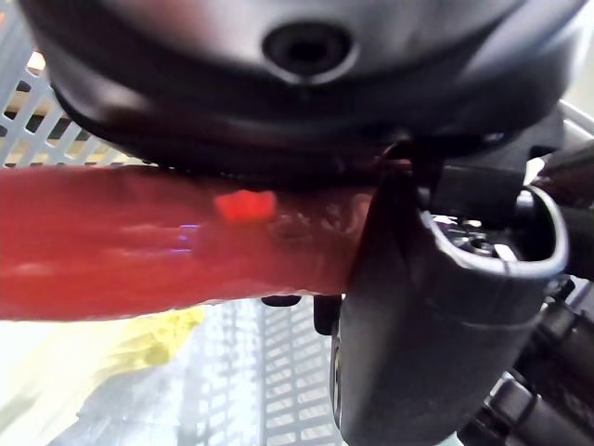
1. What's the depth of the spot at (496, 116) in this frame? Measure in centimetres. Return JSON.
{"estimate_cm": 4.9}
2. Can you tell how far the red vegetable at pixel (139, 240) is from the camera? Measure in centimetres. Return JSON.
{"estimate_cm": 6.4}
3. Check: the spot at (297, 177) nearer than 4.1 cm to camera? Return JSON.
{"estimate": false}
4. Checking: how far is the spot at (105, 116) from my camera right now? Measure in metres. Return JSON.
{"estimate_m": 0.051}
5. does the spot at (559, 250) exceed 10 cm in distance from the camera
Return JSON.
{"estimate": false}
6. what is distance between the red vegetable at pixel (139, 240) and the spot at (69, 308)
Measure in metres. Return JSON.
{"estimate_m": 0.024}
